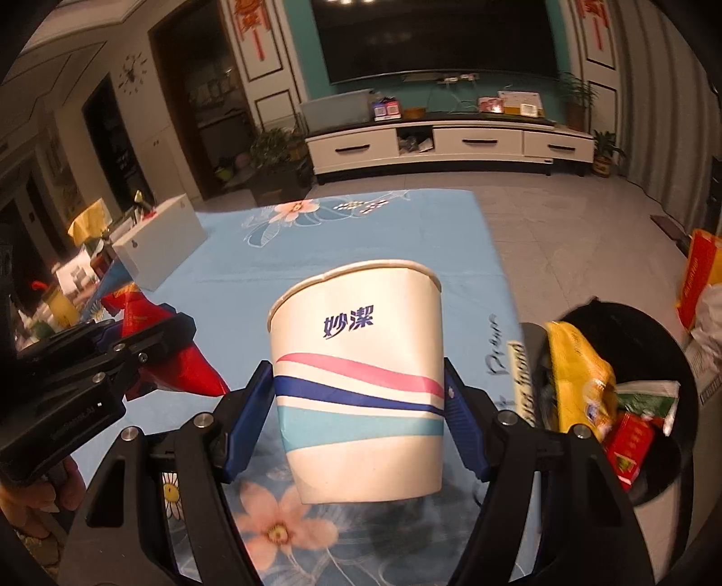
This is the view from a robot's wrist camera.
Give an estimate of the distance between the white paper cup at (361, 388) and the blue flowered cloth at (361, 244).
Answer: Close to 326mm.
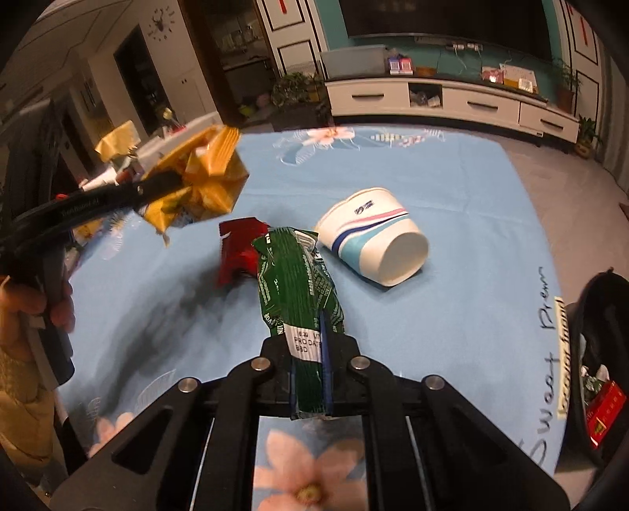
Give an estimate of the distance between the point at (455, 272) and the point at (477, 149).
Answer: Close to 285mm.
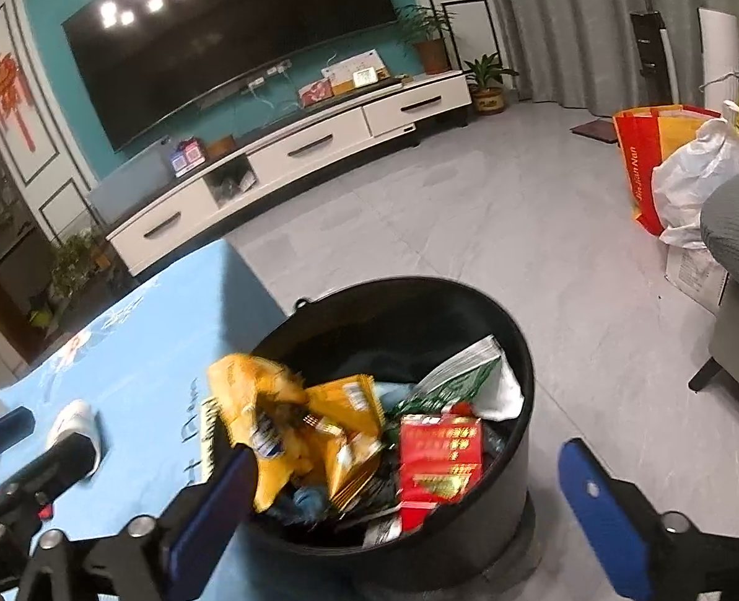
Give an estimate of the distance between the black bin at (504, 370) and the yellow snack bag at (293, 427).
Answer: Close to 143mm.
